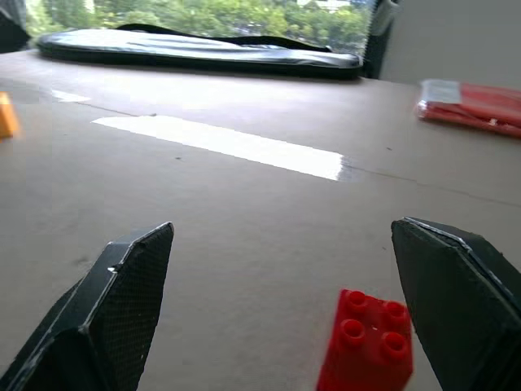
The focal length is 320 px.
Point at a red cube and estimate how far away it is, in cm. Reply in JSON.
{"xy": [368, 344], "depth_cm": 12.3}
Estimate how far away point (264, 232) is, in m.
0.226
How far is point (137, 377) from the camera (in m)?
0.073
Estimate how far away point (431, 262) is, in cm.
7.8
